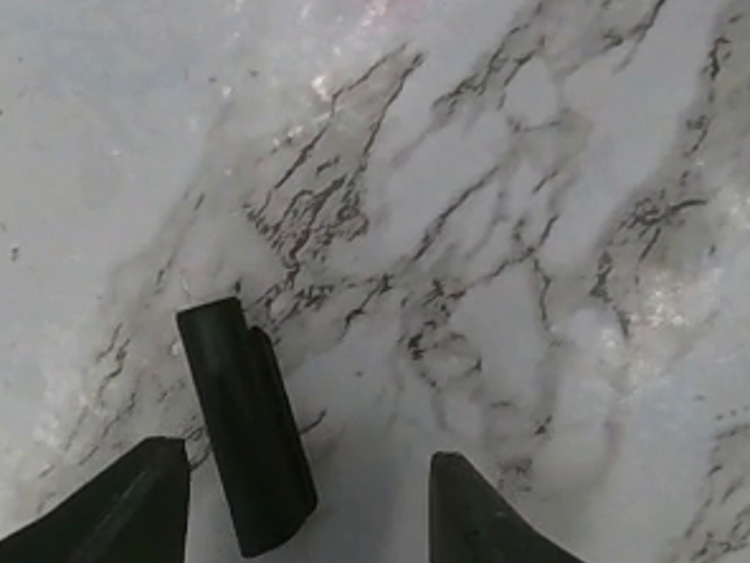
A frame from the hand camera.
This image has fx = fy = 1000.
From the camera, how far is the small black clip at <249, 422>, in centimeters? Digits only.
16.2
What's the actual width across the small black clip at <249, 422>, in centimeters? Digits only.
1.4
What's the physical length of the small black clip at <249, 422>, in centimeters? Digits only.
4.0
